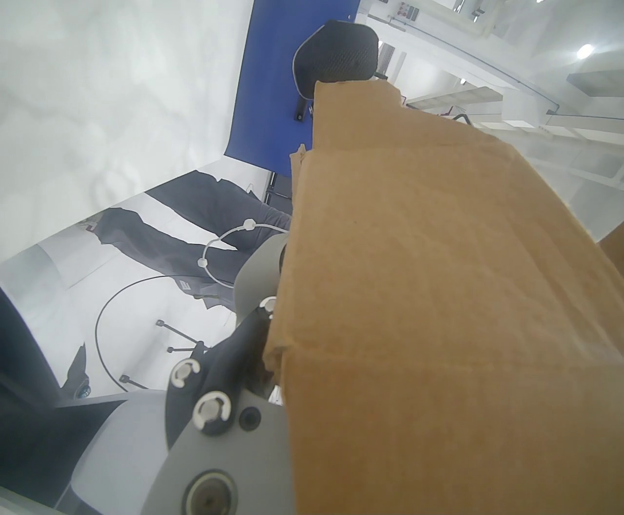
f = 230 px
**Question:** quick check: the point at column 129, row 265 or the point at column 483, row 18 closer to cam?
**Answer:** Going with the point at column 129, row 265.

**Question:** what is distance between the point at column 129, row 265 and the point at column 509, row 74
**Answer:** Just about 750 cm.

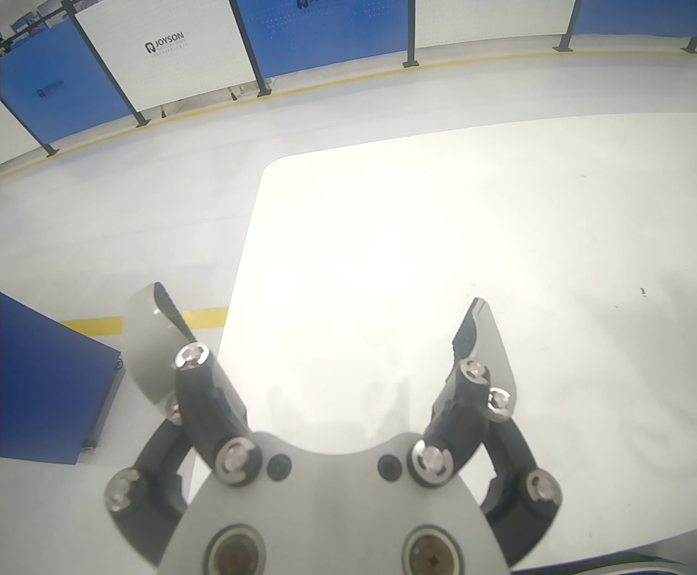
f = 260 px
**Question:** quick check: the point at column 225, row 421 or the point at column 457, row 17 closer to cam?
**Answer:** Going with the point at column 225, row 421.

**Question:** what is distance between the point at column 496, row 107 and the point at column 225, row 421
**Answer:** Just about 252 cm.

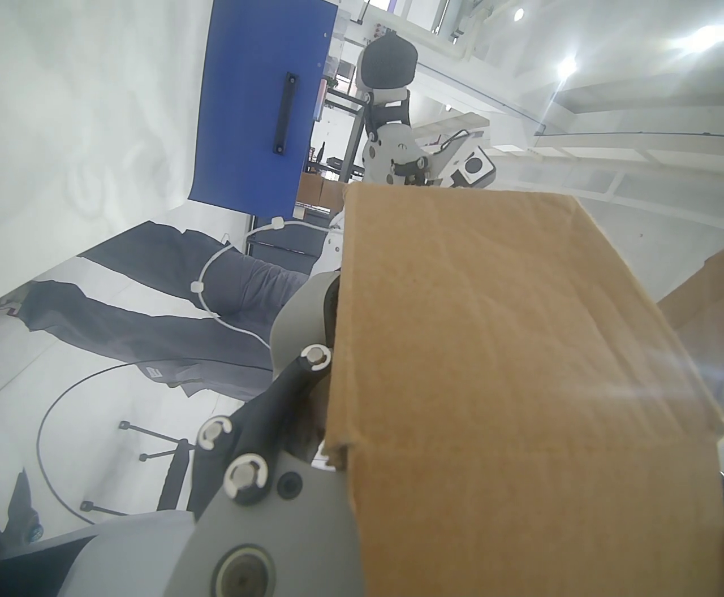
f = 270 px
**Question:** quick check: the point at column 647, row 216 or the point at column 65, row 129 closer to cam?
**Answer:** Going with the point at column 65, row 129.

**Question:** what is distance between the point at column 472, row 228 and the point at column 581, row 26
**Answer:** Just about 690 cm.

